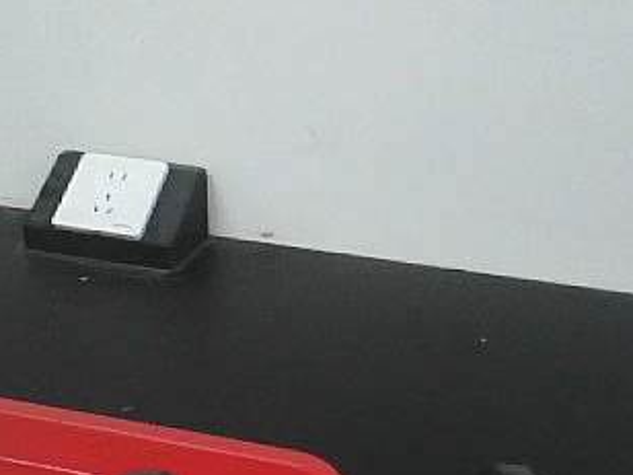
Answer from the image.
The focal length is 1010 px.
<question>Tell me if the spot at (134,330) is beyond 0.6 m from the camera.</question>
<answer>Yes</answer>
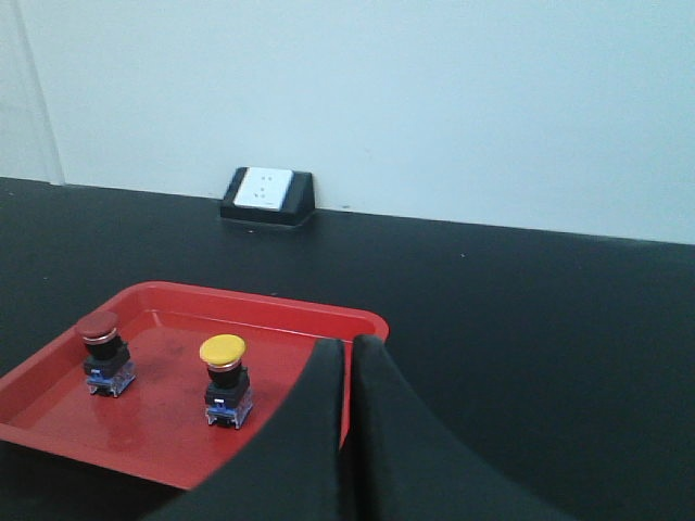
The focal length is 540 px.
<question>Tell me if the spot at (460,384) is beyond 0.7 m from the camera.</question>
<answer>No</answer>
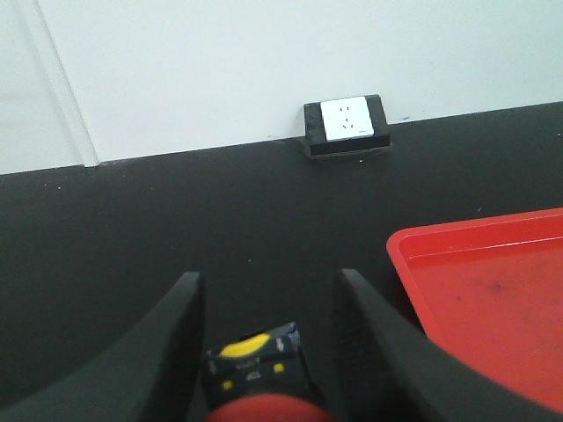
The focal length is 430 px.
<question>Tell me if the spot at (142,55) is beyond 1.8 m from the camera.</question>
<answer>No</answer>
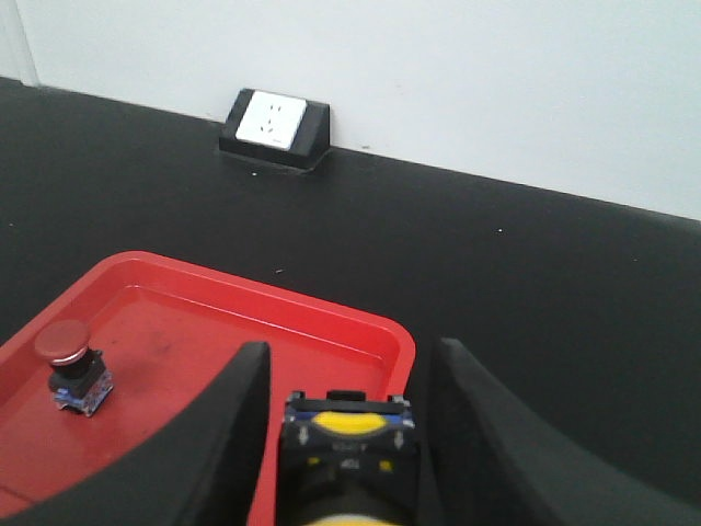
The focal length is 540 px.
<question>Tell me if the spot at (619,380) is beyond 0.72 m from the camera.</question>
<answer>No</answer>
